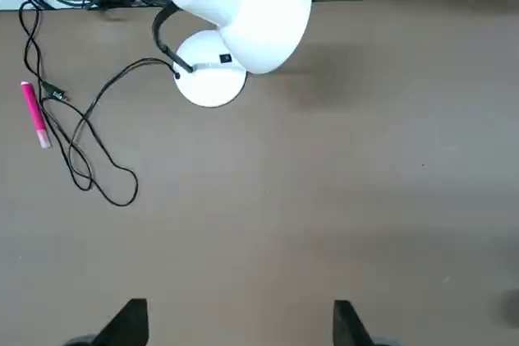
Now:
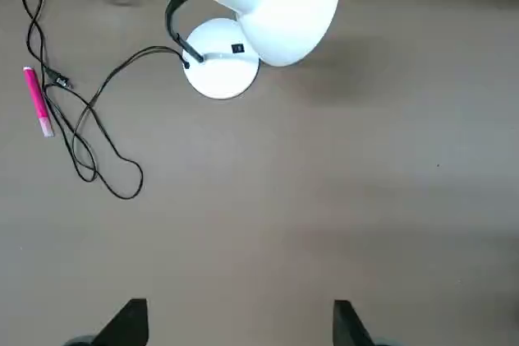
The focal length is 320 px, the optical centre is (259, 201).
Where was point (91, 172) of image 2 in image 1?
[87, 181]
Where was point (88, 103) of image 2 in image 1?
[83, 115]
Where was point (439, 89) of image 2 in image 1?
[421, 92]
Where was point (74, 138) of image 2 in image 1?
[70, 148]
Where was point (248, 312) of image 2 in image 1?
[243, 315]
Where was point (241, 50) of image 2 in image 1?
[229, 60]
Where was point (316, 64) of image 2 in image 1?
[302, 71]
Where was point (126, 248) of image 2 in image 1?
[123, 254]
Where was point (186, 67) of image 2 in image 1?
[177, 78]
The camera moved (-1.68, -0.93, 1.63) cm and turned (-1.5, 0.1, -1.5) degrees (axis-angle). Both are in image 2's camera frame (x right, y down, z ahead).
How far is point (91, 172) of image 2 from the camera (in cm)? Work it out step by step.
Same point in image 1: (87, 181)
Lens distortion: small
Without the rotation = (87, 181) rotated by (1.5, -0.1, 1.5) degrees = (87, 168)
Shift in x = 87 - 91 = -4 px, too small to triangulate
Depth by eye ≈ 62.3 cm
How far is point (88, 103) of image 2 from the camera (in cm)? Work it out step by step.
Same point in image 1: (83, 115)
Lens distortion: small
Without the rotation = (83, 115) rotated by (1.5, -0.1, 1.5) degrees = (83, 101)
Shift in x = 83 - 88 = -5 px, too small to triangulate
Depth by eye ≈ 60.8 cm
